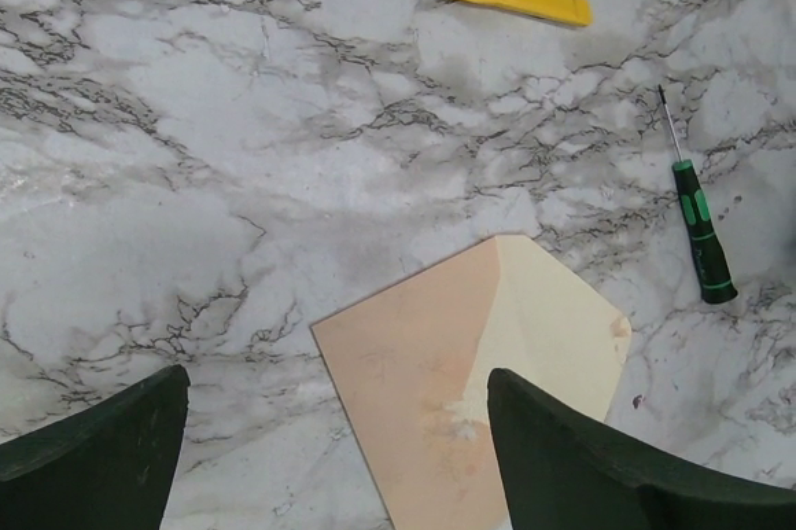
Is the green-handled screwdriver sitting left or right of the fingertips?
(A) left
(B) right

(B) right

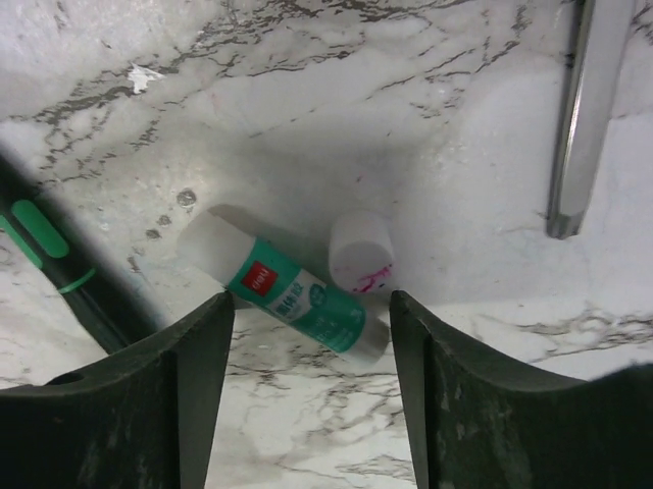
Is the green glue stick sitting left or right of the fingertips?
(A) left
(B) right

(A) left

